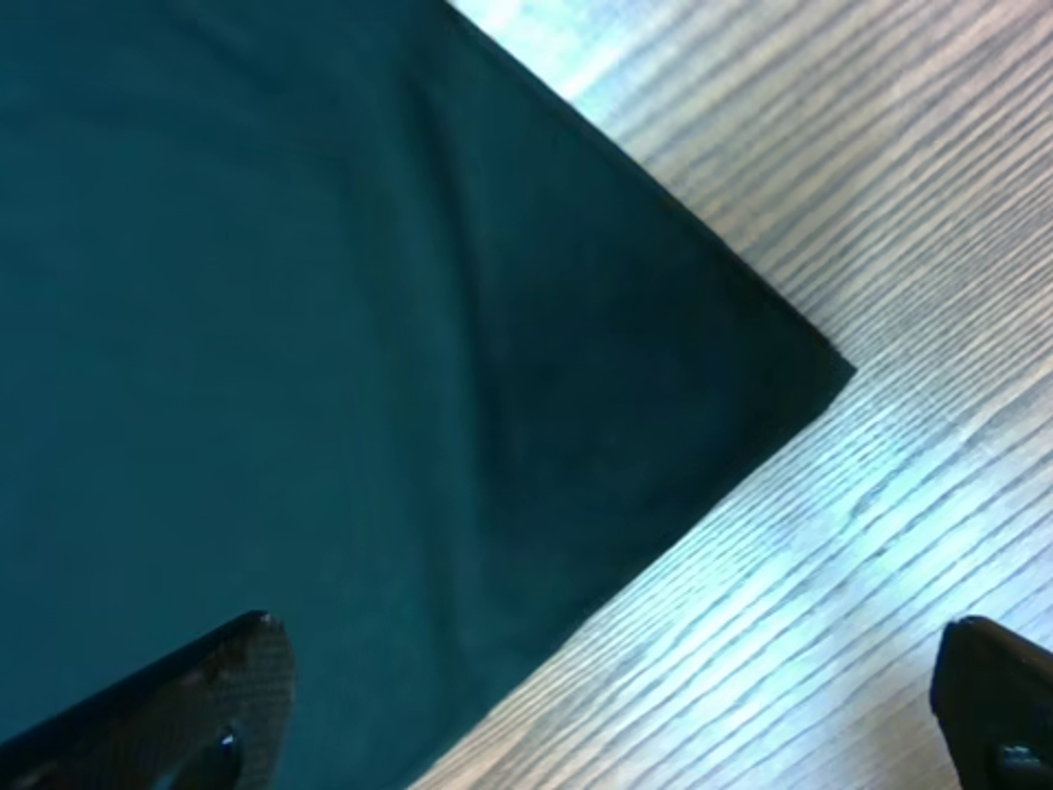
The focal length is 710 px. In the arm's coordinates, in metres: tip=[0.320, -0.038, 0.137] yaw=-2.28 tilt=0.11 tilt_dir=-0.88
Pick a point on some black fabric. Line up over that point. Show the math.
Black fabric: pixel (363, 371)
Where the gripper would land: (606, 362)
Offset right in the picture ≈ -0.080 m
Offset up in the picture ≈ -0.004 m
Picture right, in the arm's axes = (cos(yaw), sin(yaw)) = (cos(-2.28), sin(-2.28)) = (-0.651, -0.759)
Picture up, in the arm's axes = (-sin(yaw), cos(yaw)) = (0.759, -0.651)
Move = offset right × picture right + offset up × picture up = -0.080 × (-0.651, -0.759) + (-0.004) × (0.759, -0.651) = (0.049, 0.063) m
Goal = tip + move = (0.320, -0.038) + (0.049, 0.063) = (0.369, 0.025) m
Length of the move = √(0.049² + 0.063²) = 0.080 m
Lined up before moving (within 0.02 m)? 0.080 ≥ 0.02, so no
